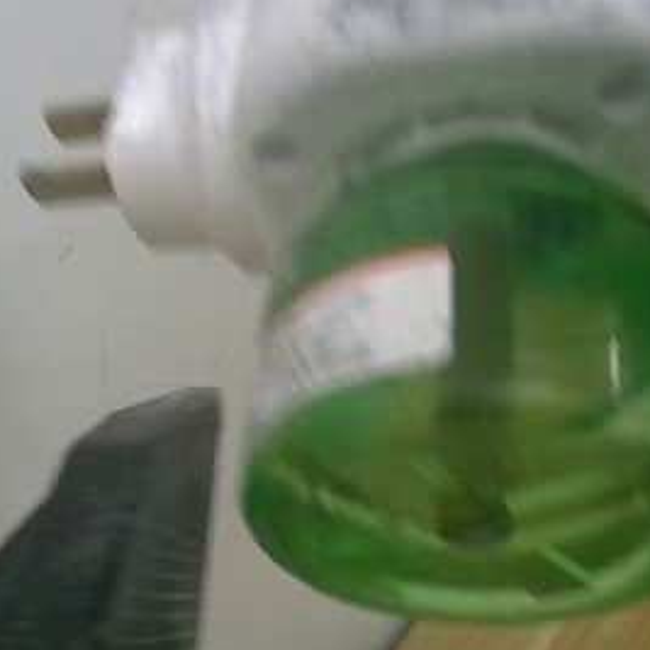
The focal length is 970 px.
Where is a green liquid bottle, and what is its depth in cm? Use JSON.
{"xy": [485, 419], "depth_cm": 7.3}
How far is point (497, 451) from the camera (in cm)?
7.5
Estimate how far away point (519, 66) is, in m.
0.08
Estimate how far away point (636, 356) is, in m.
0.08
